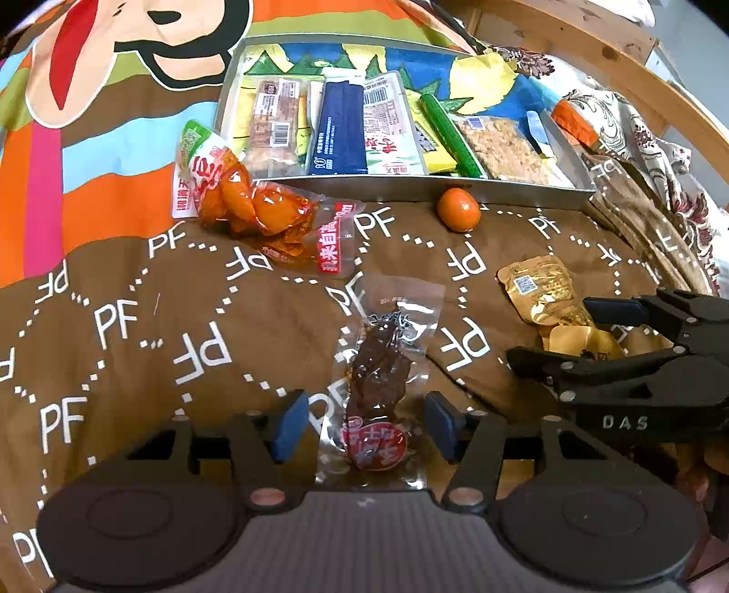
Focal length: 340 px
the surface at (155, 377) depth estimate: 140 millimeters
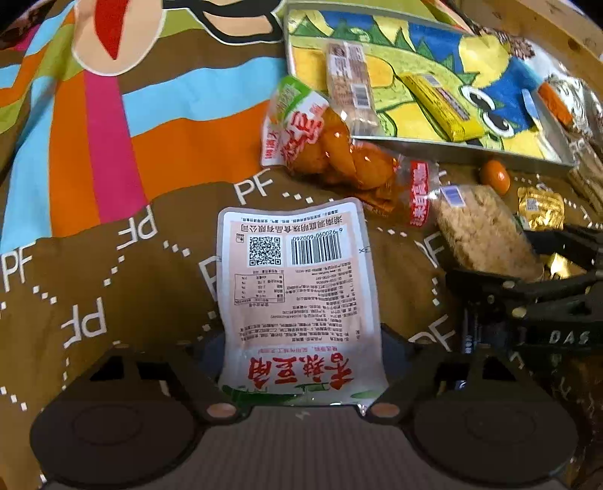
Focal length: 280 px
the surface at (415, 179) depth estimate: 186 millimeters
